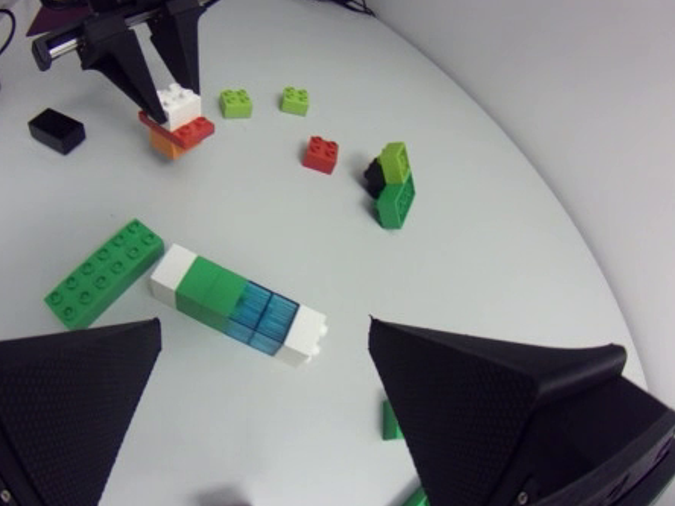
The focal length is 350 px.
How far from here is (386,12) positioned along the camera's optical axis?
2.670 ft

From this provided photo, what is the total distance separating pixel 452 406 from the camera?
7.1 centimetres

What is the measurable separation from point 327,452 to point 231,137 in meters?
0.307

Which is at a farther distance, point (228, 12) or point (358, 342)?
point (228, 12)

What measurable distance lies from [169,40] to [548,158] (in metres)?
0.677

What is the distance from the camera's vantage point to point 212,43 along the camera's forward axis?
44.8cm

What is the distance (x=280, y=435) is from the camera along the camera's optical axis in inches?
8.04

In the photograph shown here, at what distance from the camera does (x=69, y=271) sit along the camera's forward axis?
20.0 cm

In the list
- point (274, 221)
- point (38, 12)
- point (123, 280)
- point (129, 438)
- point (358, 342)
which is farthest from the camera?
point (38, 12)

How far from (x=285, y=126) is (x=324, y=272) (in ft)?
0.626

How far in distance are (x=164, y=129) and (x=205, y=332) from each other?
0.154m

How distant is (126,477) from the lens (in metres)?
0.149

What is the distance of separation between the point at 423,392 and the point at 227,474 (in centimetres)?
16.5

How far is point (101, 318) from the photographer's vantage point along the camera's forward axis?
195mm

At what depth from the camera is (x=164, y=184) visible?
0.274 m

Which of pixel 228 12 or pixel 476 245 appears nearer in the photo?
pixel 476 245

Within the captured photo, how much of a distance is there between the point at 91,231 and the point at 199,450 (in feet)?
0.611

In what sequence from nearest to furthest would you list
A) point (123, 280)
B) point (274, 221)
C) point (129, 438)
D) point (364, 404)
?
point (129, 438)
point (123, 280)
point (364, 404)
point (274, 221)

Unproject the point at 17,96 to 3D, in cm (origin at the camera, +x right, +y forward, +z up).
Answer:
(-39.1, 25.9, 20.0)

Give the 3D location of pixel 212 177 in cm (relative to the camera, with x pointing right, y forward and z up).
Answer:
(-11.4, 29.9, 7.0)

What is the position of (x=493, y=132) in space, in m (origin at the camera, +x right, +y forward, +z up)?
(0.319, 0.610, 0.228)

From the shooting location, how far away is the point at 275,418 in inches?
8.23

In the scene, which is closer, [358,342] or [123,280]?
[123,280]
